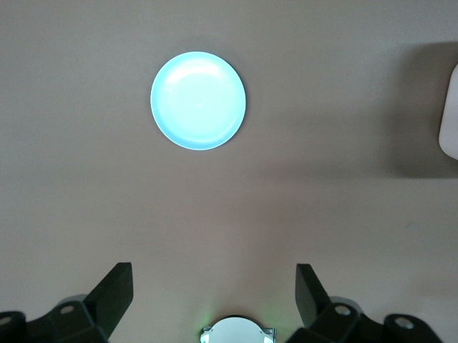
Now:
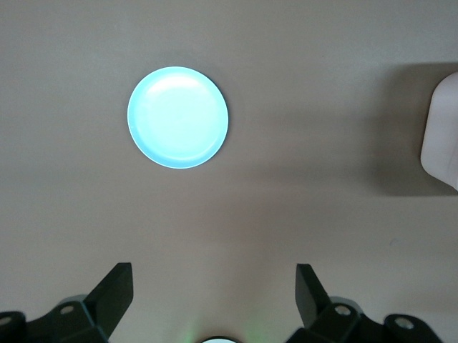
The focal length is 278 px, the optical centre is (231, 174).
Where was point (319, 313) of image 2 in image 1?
on the gripper
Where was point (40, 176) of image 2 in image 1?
[70, 159]
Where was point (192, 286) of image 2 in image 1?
[210, 266]
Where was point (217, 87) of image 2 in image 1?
[235, 71]
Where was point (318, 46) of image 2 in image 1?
[334, 28]
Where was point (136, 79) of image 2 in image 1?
[158, 65]
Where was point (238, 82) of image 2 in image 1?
[255, 66]
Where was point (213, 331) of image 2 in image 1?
[231, 310]
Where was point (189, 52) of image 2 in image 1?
[208, 37]
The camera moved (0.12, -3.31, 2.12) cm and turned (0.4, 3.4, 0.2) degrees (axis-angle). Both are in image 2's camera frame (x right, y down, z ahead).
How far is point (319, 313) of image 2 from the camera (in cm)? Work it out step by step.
In image 1: it moves with the camera, so can't triangulate
Estimated depth ≈ 11.2 cm
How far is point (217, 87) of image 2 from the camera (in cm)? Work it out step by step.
In image 1: (235, 71)
Lens distortion: small
Without the rotation = (235, 71) rotated by (-0.4, -3.4, -0.2) degrees = (218, 73)
Shift in y = 73 − 87 = -14 px
Pixels from centre = 73 − 174 = -101 px
Depth = (focal length × move down − pixels from centre × move ahead) ÷ shift = (278 × (-3.31) − (-101) × 2.12) ÷ (-14) = (-920.18 − (-214.12)) ÷ (-14) = -706.06 ÷ (-14) = 50.4 cm
